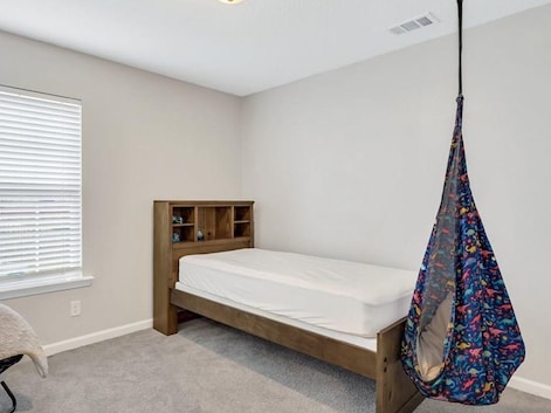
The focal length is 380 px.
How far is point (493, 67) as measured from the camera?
270 centimetres

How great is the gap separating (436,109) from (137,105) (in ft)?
8.28

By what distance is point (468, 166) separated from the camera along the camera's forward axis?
2.82 metres

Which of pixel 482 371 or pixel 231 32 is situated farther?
pixel 231 32

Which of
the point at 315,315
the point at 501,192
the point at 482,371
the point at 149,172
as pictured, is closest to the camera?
the point at 482,371

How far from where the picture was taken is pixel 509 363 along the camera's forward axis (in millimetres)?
1924

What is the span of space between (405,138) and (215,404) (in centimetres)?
240

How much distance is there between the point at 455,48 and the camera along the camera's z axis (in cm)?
284

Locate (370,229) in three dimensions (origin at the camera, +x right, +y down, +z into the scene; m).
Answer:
(0.80, 0.20, 3.32)

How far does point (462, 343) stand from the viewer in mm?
1862

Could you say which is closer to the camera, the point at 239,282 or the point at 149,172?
the point at 239,282

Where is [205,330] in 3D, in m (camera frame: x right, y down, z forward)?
(-0.66, 1.16, 3.47)

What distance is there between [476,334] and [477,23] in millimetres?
2102

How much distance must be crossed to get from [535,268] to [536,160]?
0.69 meters

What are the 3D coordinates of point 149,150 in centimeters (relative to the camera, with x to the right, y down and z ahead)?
(-120, -53, 347)

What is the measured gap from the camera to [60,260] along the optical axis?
2.91 metres

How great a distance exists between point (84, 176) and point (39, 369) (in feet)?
5.43

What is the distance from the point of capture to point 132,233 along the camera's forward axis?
335 cm

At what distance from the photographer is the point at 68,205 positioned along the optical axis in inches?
116

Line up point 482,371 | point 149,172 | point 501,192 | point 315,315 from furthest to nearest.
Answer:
point 149,172 > point 501,192 > point 315,315 > point 482,371

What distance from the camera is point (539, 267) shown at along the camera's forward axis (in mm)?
2549

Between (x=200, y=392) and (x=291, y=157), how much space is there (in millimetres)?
2401

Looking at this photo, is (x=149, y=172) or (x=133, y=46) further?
(x=149, y=172)
